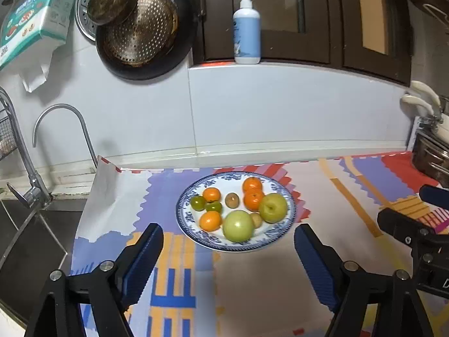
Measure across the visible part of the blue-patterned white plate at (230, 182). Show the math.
Actual size ≈ 21.2 cm
Edges: (176, 211), (295, 211)
Size in pixels = 295 - 176 = 119 px
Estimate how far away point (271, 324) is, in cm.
17.7
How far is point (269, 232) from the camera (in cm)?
29.8
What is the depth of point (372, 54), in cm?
40.8
